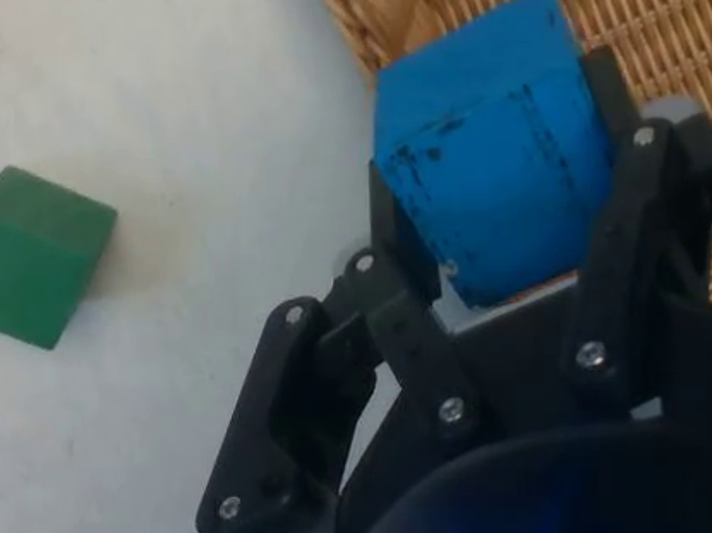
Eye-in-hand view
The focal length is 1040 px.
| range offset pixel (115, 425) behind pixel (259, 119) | 67 mm |
